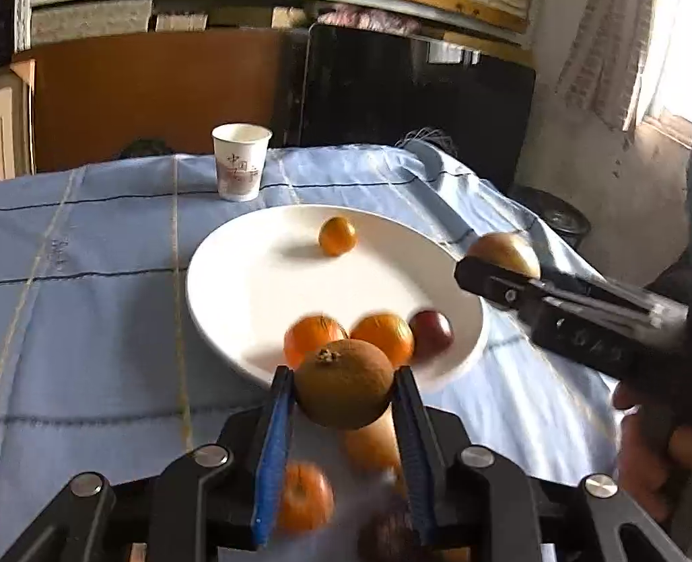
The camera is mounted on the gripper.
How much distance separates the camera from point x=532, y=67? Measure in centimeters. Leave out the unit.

151.4

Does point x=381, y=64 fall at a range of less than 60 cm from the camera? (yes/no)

no

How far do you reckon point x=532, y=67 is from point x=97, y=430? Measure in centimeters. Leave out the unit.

192.3

